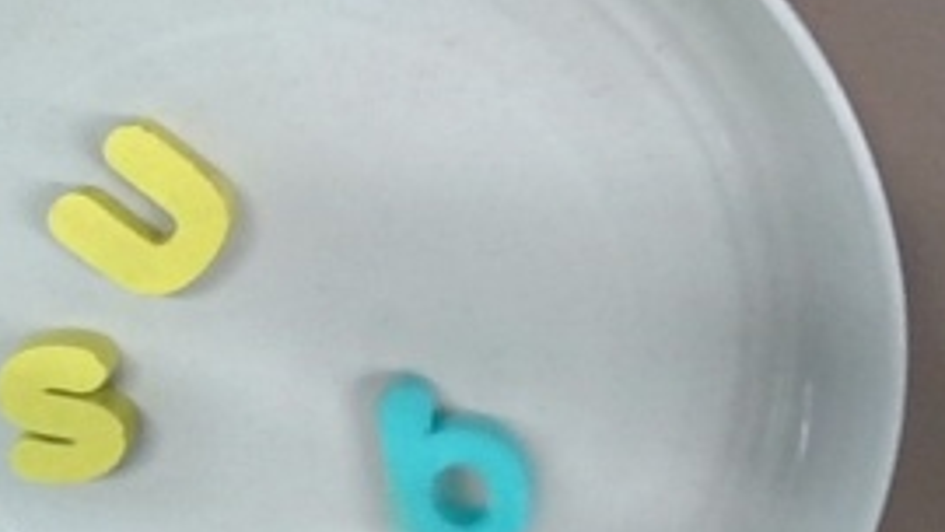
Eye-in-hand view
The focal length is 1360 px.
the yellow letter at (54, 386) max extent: 1 inch
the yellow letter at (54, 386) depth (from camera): 9 inches
